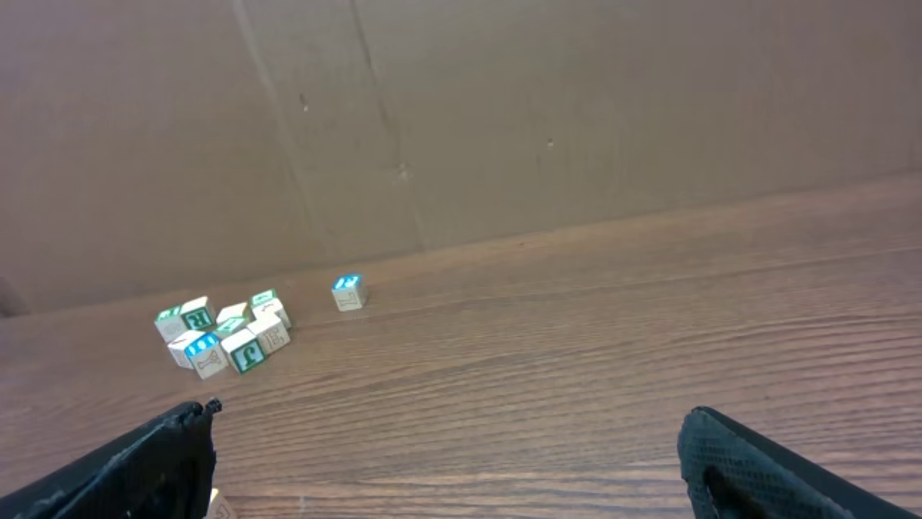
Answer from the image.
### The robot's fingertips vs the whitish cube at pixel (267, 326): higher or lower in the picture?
lower

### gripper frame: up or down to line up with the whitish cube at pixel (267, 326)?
down

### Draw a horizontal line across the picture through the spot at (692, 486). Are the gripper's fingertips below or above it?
above

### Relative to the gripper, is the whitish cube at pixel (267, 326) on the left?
yep

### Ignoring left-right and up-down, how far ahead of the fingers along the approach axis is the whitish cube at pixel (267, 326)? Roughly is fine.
35 centimeters

